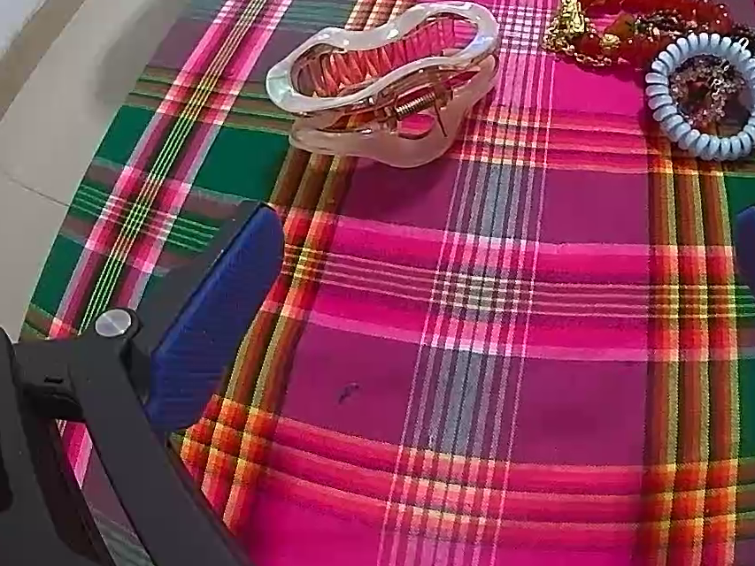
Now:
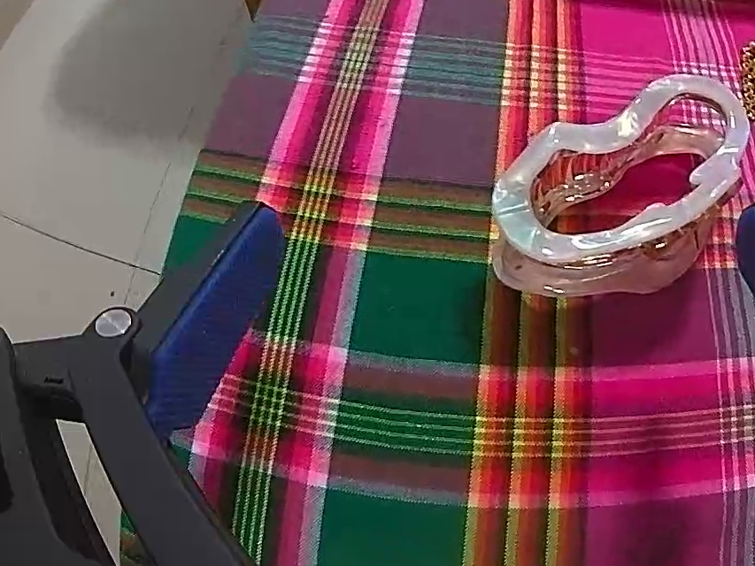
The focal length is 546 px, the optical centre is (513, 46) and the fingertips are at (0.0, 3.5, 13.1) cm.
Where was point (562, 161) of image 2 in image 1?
[325, 54]
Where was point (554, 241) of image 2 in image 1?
[298, 98]
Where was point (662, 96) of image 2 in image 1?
[422, 14]
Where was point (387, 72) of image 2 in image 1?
[271, 15]
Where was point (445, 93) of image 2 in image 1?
[306, 28]
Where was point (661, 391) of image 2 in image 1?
[388, 244]
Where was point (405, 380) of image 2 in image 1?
[218, 207]
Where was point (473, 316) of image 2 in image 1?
[275, 169]
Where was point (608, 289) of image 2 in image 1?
[356, 153]
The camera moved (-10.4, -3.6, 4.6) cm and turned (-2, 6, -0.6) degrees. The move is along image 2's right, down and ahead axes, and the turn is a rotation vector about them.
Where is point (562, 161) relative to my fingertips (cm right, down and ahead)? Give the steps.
Match in image 1: (325, 54)
Lens distortion: small
Without the rotation = (325, 54) rotated by (2, -6, 0.6) degrees = (258, 32)
Disparity in x = 258 - 562 = -304 px
Pixels from centre = 258 - 513 = -255 px
Depth = (focal length · move right - pixels from centre · move ahead) / disparity = (546 · (-10.4) - (-255) · 4.6) / (-304) = (-5678.4 - (-1173)) / (-304) = -4505.4 / (-304) = 14.8 cm
Right of the camera = (x - centre x) · depth / focal length = (562 - 513) · 14.8 / 546 = 1.3 cm
Down from the camera = (y - centre y) · depth / focal length = (161 - 46) · 14.8 / 546 = 3.1 cm
From the fingertips = (right, down, depth) - fingertips = (1.3, 3.1, 14.8) - (0.0, 3.5, 13.1) = (1.3, -0.4, 1.7) cm
Between the fingers? no
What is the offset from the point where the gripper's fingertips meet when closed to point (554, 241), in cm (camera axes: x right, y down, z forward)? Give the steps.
Match in image 1: (298, 98)
Lens distortion: small
Without the rotation = (298, 98) rotated by (2, -6, 0.6) degrees = (229, 78)
Disparity in x = 229 - 554 = -325 px
Pixels from centre = 229 - 513 = -284 px
Depth = (focal length · move right - pixels from centre · move ahead) / disparity = (546 · (-10.4) - (-284) · 4.6) / (-325) = (-5678.4 - (-1306.4)) / (-325) = -4372 / (-325) = 13.5 cm
Right of the camera ≈ 1.1 cm
Down from the camera ≈ 5.0 cm
From the fingertips = (right, down, depth) - fingertips = (1.1, 5.0, 13.5) - (0.0, 3.5, 13.1) = (1.1, 1.5, 0.4) cm
Between the fingers? maybe
